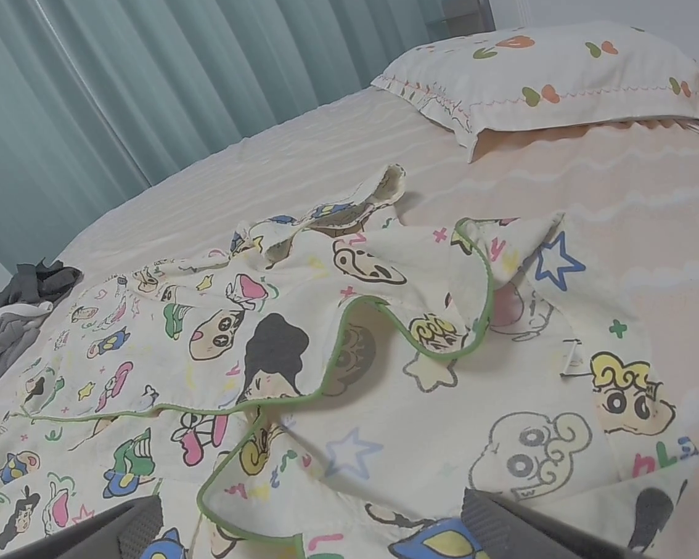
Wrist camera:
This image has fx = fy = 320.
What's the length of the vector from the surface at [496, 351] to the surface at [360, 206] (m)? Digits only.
0.161
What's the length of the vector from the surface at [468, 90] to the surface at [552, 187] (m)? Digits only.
0.155
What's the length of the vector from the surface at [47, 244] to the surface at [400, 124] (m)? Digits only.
2.370
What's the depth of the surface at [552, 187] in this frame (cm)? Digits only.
24.6
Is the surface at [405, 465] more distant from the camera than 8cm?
Yes
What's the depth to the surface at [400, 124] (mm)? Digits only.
505
